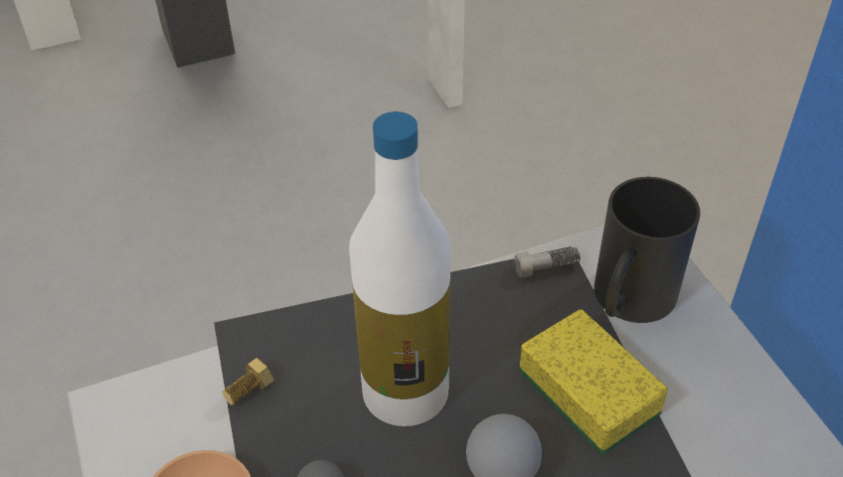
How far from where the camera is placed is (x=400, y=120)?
661 mm

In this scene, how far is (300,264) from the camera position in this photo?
2.074 meters

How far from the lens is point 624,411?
0.811m

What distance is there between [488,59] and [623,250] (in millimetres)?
1766

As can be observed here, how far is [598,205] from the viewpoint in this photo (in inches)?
86.14

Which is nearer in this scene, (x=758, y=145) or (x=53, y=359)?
(x=53, y=359)

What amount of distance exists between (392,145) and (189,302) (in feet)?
4.730

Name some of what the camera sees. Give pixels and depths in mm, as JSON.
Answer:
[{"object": "bolt", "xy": [544, 260], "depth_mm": 954}, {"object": "sponge", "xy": [592, 381], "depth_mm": 832}]

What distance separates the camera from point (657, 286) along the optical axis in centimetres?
88.7

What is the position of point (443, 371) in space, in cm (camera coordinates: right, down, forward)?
(1.9, 11.1, 82.4)

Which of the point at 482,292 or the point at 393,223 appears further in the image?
the point at 482,292

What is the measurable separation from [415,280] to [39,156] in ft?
6.078

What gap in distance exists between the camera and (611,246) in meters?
0.880

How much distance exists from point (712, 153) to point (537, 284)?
147.9 centimetres

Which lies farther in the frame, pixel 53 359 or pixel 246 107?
pixel 246 107

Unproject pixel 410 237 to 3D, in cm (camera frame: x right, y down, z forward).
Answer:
(-0.8, -0.1, 70.1)

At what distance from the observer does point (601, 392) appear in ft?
2.706

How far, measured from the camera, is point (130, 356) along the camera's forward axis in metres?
1.913
